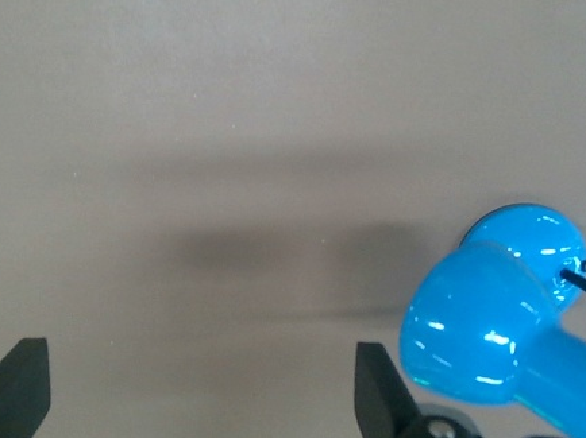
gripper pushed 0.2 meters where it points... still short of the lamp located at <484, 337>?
no
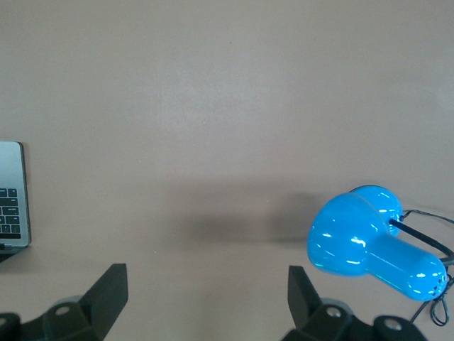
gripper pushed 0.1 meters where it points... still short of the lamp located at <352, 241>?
yes
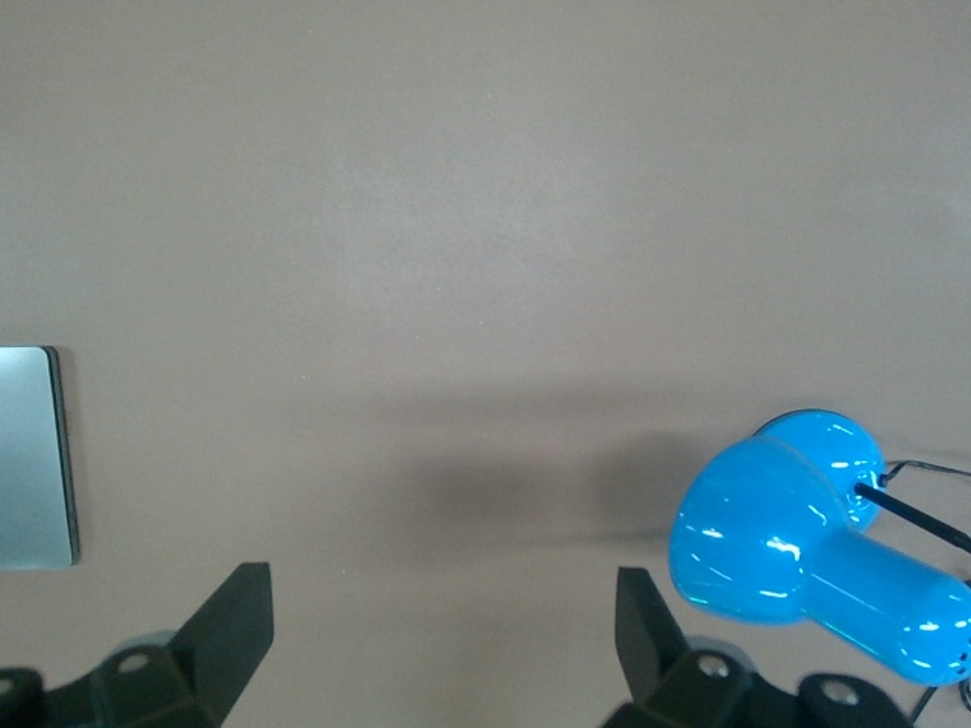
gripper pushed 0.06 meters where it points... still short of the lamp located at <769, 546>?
yes
